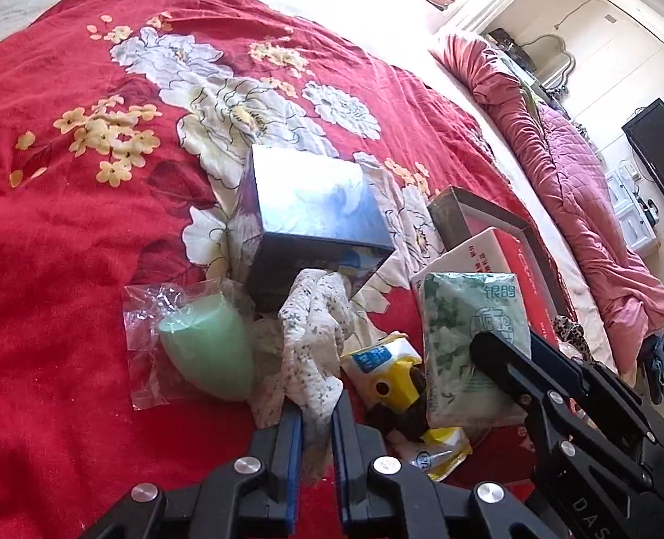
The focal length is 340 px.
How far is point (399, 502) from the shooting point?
5.9 centimetres

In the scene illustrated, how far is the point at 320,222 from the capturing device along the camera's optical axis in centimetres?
16.6

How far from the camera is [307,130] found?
1.013 ft

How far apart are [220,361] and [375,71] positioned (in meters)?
0.567

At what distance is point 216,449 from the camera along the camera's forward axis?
13.8 centimetres

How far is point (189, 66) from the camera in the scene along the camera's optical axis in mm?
288

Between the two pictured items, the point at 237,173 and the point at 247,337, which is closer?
the point at 247,337

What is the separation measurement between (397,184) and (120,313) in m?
0.278

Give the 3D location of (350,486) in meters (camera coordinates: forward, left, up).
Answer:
(0.065, -0.005, -0.049)

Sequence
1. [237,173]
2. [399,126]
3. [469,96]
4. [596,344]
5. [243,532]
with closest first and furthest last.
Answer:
[243,532] < [237,173] < [399,126] < [596,344] < [469,96]

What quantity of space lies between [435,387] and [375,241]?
0.079 meters

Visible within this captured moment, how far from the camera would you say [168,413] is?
13.5cm

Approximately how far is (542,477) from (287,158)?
0.196m

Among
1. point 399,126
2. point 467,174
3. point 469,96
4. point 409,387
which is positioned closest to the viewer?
point 409,387

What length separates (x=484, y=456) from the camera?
0.617 ft

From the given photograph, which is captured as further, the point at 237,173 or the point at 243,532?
the point at 237,173

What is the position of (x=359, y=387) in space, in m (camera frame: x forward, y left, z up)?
(0.198, -0.018, -0.073)

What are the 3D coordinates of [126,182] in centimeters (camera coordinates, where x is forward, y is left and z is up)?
(18.3, 13.1, 6.1)

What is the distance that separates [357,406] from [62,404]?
0.552 feet

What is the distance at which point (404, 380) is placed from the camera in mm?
188

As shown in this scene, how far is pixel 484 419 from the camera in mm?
134

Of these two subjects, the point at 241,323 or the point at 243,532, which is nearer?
the point at 243,532

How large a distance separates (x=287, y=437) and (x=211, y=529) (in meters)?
0.039
